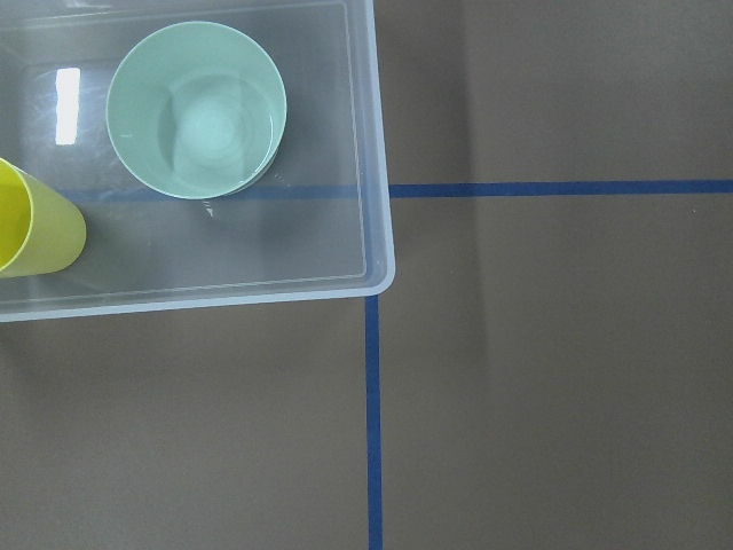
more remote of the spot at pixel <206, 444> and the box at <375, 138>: spot at pixel <206, 444>
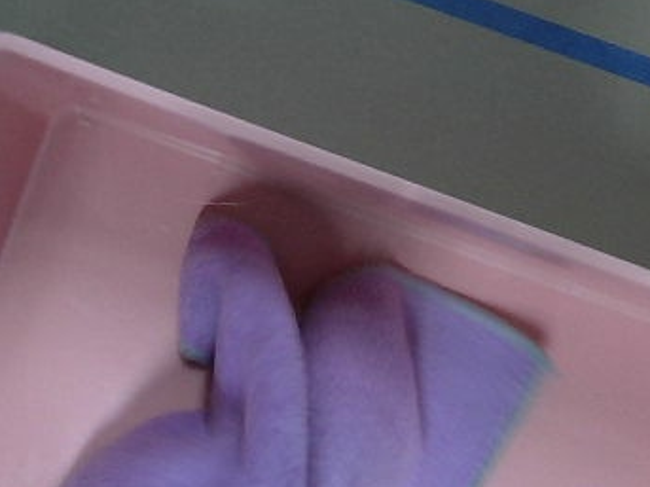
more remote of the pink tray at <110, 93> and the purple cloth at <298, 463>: purple cloth
